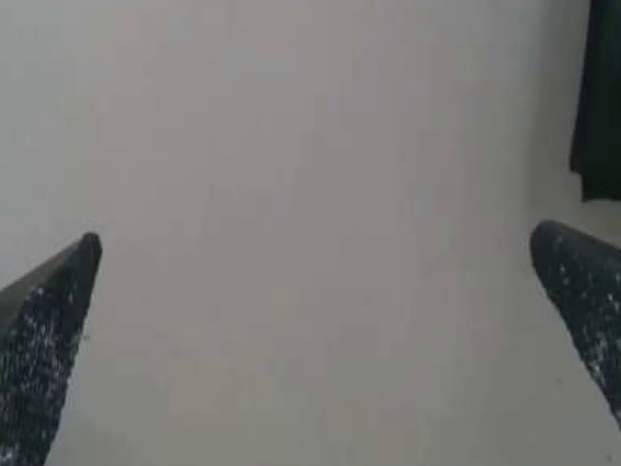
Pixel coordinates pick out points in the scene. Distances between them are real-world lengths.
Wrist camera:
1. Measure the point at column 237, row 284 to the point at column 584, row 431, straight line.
37 cm
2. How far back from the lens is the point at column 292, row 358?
54 cm
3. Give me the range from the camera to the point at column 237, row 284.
51 cm
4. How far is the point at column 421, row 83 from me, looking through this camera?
45 cm
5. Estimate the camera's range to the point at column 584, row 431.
57 cm
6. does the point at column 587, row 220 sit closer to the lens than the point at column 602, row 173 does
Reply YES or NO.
NO
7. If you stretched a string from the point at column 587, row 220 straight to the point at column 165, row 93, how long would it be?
39 cm
